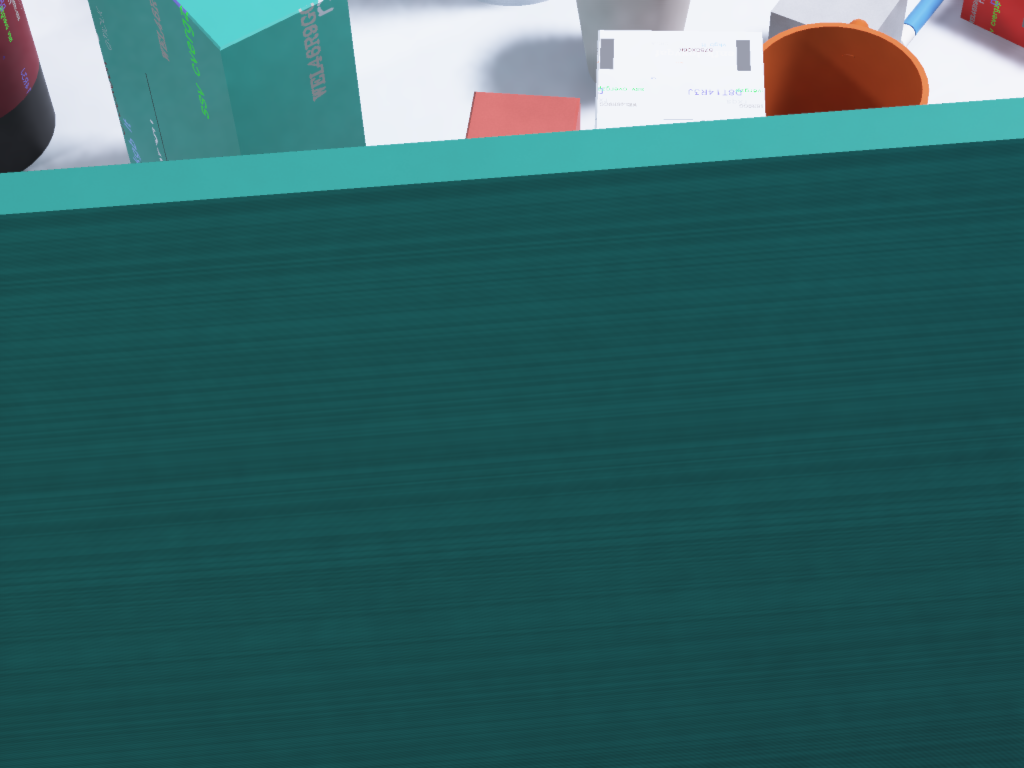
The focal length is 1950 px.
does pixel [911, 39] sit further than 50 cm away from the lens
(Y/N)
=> Y
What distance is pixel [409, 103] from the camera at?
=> around 103.3 cm
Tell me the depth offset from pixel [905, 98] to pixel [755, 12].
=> around 15.8 cm
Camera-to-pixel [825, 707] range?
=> around 99.7 cm
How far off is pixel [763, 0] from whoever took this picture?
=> around 107.4 cm
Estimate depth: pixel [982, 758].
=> around 105.6 cm
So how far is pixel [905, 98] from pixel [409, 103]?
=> around 26.8 cm
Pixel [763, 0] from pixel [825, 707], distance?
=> around 38.4 cm
